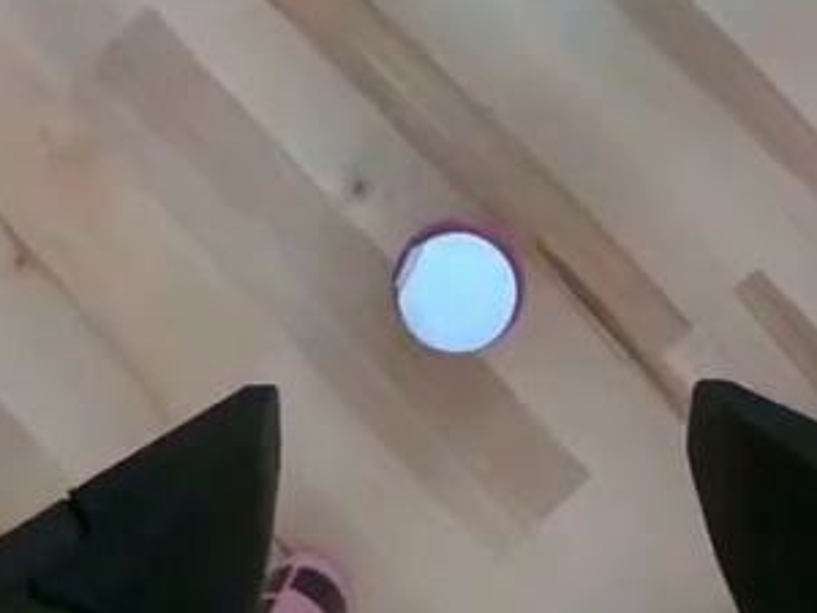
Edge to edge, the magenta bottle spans 2.9 cm.
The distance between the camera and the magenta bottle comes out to 19.9 cm.
